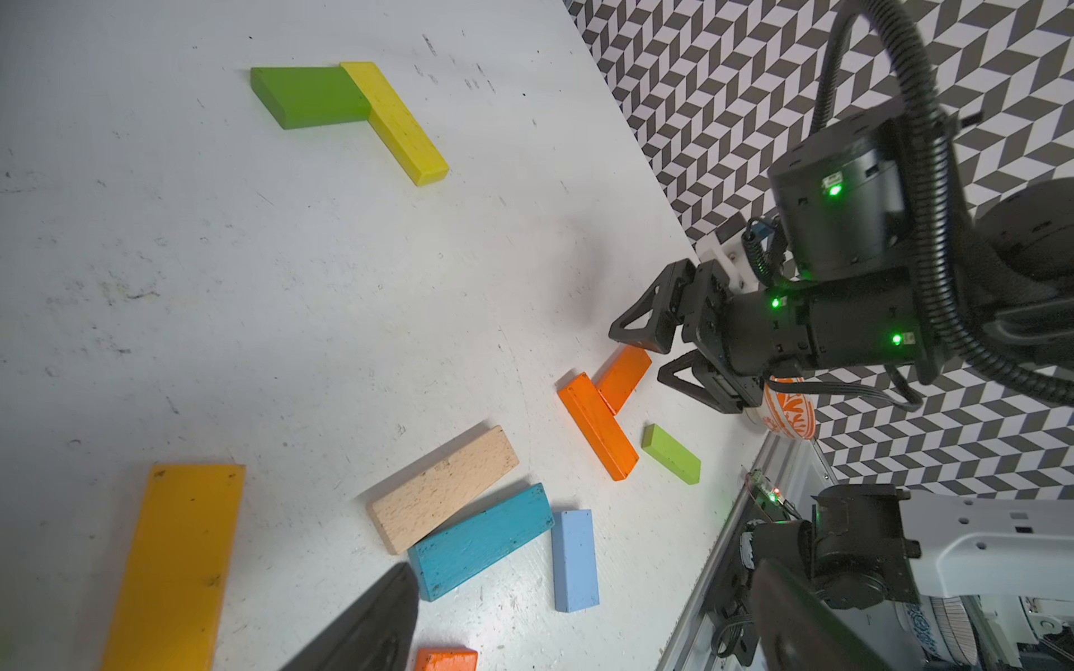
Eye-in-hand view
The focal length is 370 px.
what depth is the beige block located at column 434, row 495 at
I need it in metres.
0.220 metres
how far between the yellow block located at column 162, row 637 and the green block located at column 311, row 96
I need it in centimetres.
28.0 centimetres
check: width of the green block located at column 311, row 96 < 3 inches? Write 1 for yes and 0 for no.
1
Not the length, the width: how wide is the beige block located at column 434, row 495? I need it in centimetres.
3.0 centimetres
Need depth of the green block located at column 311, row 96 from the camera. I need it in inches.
9.7 inches
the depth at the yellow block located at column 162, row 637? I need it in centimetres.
14.1 centimetres
